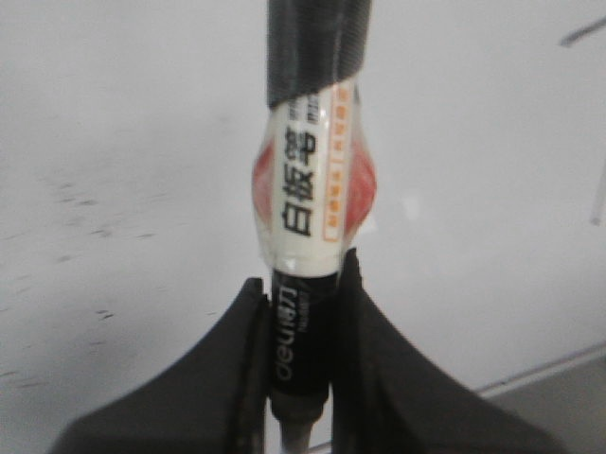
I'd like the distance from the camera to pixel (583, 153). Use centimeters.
28.7 cm

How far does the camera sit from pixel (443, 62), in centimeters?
23.5 cm

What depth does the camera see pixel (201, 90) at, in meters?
0.204 m

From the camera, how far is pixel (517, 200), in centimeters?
29.1 cm

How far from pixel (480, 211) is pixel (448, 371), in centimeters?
13.5 cm

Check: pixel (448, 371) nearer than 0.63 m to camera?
yes

